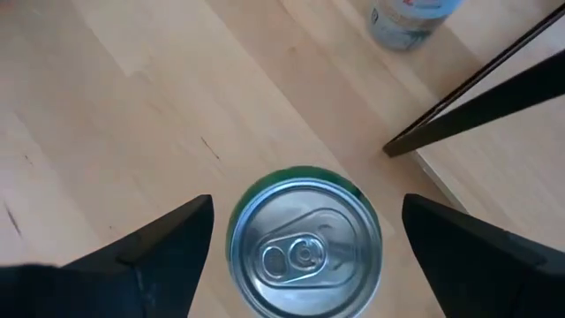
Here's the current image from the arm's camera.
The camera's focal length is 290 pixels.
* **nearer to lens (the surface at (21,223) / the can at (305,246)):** The can at (305,246)
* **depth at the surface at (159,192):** 230 millimetres
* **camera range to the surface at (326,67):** 234 millimetres
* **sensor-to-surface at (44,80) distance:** 246 millimetres
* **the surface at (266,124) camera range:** 232 millimetres
